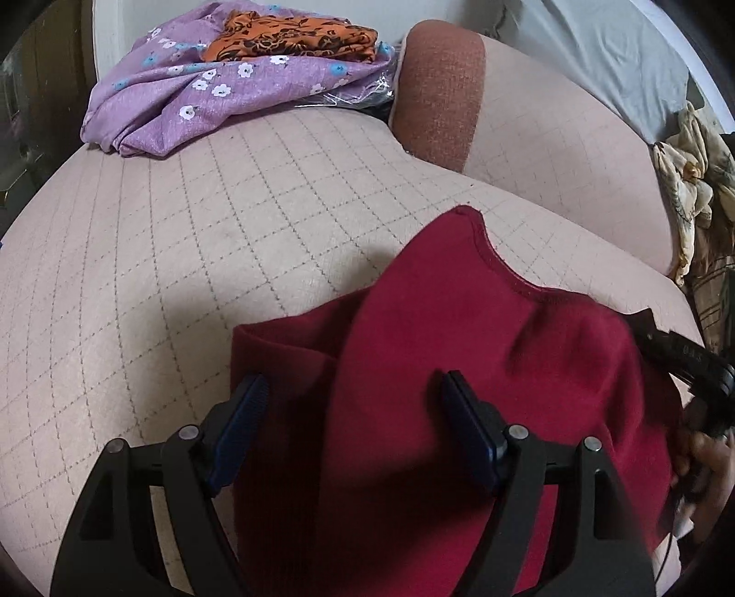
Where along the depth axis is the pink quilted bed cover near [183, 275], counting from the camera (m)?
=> 0.159m
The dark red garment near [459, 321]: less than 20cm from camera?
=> Yes
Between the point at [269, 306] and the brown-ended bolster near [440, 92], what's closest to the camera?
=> The point at [269, 306]
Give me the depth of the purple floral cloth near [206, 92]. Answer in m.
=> 0.216m
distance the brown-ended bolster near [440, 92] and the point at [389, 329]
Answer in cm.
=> 32.5cm
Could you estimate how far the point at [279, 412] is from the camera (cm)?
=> 10.8cm
